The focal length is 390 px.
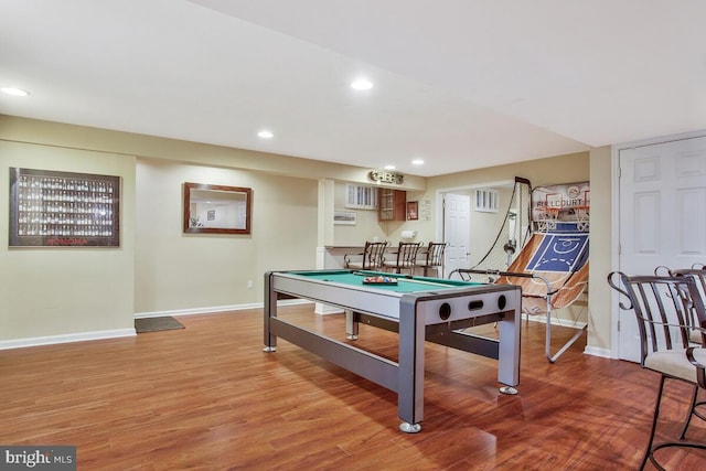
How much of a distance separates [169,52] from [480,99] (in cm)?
212

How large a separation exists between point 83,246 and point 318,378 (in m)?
3.13

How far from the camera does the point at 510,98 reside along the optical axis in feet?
9.02

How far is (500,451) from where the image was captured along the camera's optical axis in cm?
213

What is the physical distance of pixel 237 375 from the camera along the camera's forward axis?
331cm

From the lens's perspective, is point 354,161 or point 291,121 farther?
point 354,161

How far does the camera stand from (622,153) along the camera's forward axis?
3947 millimetres

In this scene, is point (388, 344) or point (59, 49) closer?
point (59, 49)

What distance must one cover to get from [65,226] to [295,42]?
354 cm

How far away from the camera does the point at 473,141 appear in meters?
4.70

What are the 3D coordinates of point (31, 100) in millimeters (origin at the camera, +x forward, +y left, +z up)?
(3527, 2879, 1205)

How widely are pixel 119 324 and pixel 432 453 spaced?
401cm

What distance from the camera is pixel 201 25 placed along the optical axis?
223 cm

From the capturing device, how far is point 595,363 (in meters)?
3.80

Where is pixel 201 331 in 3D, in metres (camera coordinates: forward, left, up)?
(4.91, 1.89, -1.20)

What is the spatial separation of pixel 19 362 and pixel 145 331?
4.33 ft

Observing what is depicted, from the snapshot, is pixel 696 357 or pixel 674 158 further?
pixel 674 158

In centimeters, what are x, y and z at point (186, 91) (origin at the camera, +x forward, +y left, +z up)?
(322, 136, 118)

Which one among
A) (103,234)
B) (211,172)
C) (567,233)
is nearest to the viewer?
(103,234)

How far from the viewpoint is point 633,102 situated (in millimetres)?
2803

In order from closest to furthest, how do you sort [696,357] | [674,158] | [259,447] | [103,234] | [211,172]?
[696,357], [259,447], [674,158], [103,234], [211,172]

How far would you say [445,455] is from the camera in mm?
2092

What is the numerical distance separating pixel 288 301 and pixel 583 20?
6079 mm
